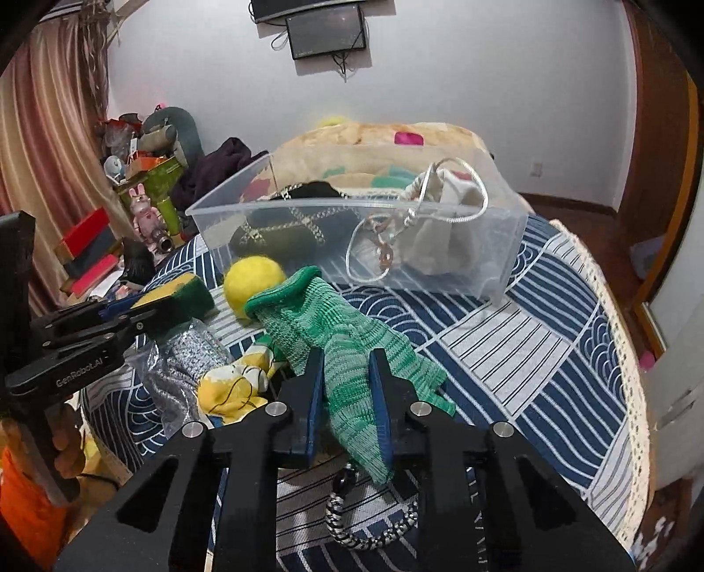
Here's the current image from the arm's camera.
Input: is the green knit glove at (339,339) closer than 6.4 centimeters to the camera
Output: no
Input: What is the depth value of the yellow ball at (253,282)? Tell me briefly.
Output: Roughly 17.8 centimeters from the viewpoint.
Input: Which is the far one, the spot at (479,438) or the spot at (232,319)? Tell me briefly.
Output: The spot at (232,319), by depth.
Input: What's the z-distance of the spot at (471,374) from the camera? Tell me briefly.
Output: That's 14.2 centimeters.
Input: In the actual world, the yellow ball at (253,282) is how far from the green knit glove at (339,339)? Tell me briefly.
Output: 8.7 centimeters or so.
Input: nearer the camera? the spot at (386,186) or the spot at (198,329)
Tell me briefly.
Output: It's the spot at (198,329).
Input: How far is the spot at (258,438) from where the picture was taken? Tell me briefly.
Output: The spot at (258,438) sits about 6.4 centimeters away.
